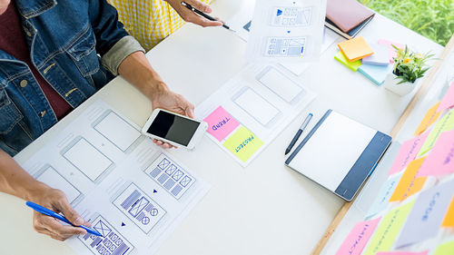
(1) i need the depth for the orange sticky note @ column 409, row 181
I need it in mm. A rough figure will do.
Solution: Approximately 682 mm.
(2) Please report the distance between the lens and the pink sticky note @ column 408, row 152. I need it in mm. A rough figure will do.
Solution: Looks like 760 mm.
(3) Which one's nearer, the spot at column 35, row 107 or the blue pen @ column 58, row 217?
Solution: The nearer one is the blue pen @ column 58, row 217.
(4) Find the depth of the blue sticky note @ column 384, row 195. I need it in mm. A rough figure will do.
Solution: 754 mm from the camera.
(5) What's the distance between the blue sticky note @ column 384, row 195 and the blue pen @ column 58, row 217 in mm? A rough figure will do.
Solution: Roughly 492 mm in a straight line.
